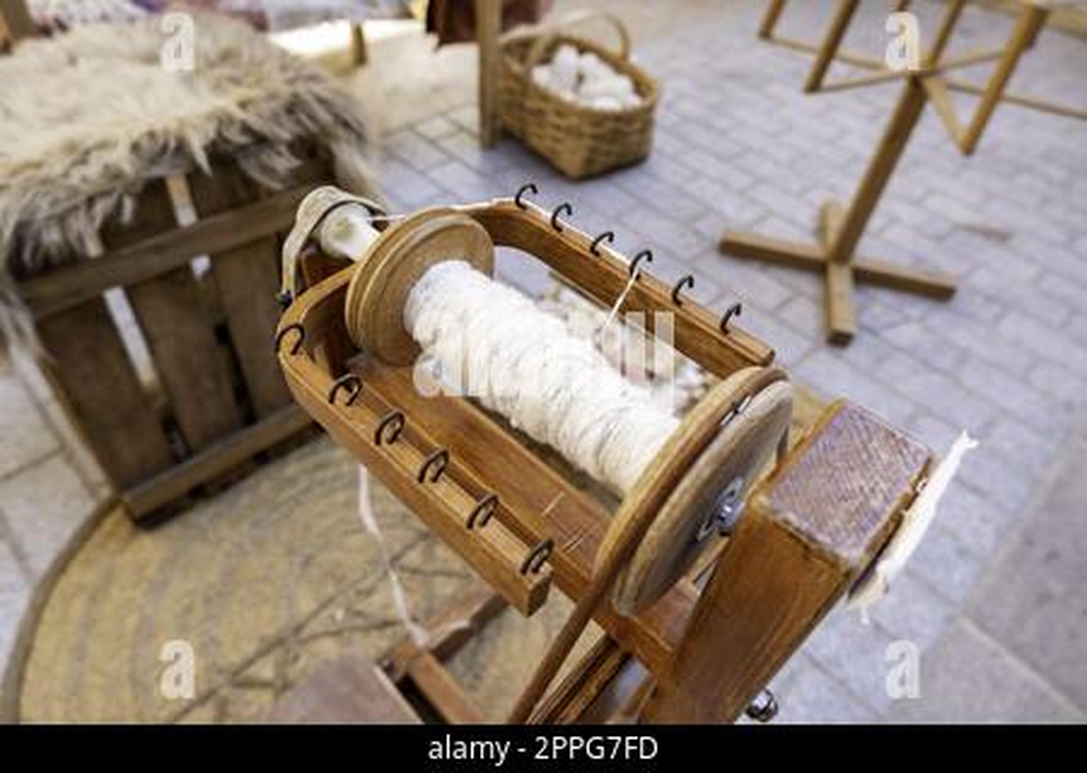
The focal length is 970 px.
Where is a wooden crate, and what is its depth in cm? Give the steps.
Location: (177, 334)
Edge pixels: (134, 518), (230, 165)
Span in pixels = sqrt((230 - 134)^2 + (518 - 165)^2) = 366 px
True span: about 37.2 cm
Distance = focal length * true span / span in pixels = 970 * 37.2 / 366 = 98.6 cm
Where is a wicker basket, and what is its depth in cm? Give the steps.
Location: (571, 119)
Edge pixels: (503, 39), (638, 160)
Span in pixels = sqrt((638 - 503)^2 + (160 - 39)^2) = 181 px
True span: about 30.1 cm
Distance = focal length * true span / span in pixels = 970 * 30.1 / 181 = 161.3 cm
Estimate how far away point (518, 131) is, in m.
1.720
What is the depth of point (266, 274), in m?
1.011
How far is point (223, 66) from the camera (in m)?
0.936
